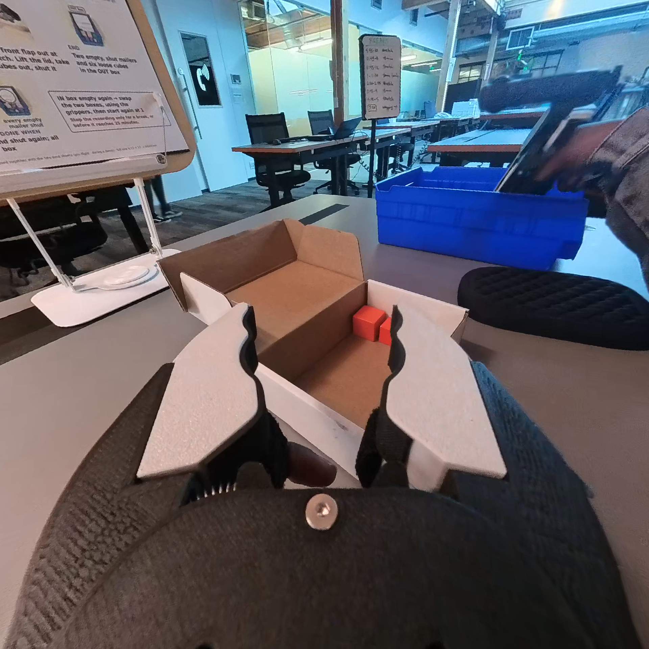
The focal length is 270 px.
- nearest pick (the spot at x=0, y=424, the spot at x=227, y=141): The spot at x=0, y=424.
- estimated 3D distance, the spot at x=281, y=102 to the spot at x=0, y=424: 5.976 m.
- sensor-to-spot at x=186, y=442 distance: 0.065 m.
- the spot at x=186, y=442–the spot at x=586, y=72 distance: 0.482 m.
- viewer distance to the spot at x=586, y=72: 0.287 m.
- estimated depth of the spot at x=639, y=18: 4.188 m.
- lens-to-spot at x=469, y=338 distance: 0.287 m.
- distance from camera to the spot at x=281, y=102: 4.709 m.
